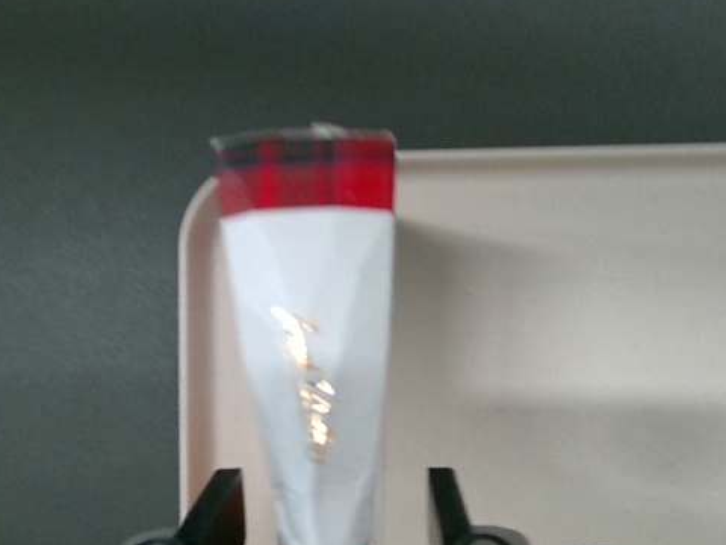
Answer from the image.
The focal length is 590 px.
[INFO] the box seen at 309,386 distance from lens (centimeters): 11.4
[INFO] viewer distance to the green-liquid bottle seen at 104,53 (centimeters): No green-liquid bottle in view.
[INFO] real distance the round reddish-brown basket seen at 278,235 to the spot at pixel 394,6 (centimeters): No round reddish-brown basket in this image.
